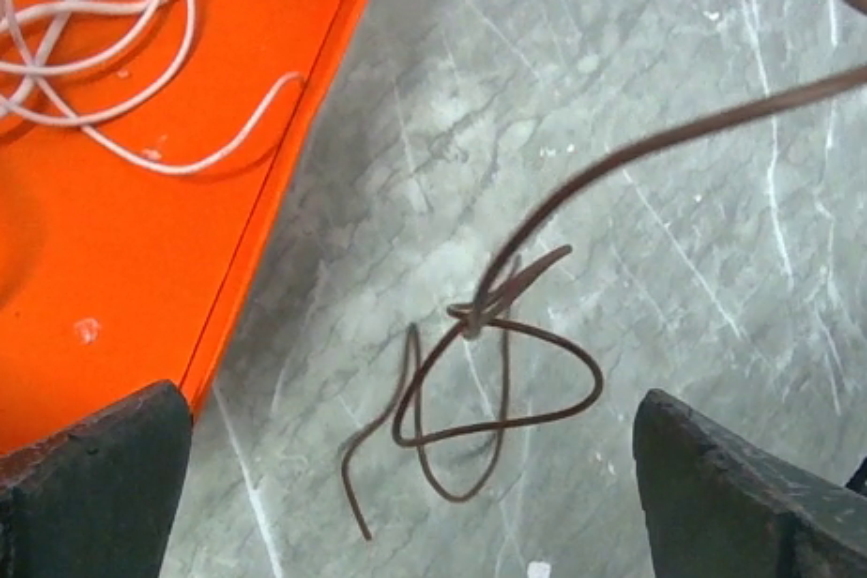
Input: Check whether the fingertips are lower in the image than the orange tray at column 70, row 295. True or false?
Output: True.
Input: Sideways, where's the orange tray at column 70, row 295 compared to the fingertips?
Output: Left: 8.8 cm.
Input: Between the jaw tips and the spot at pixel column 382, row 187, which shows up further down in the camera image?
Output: The jaw tips.
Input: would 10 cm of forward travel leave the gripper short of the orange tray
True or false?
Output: False.
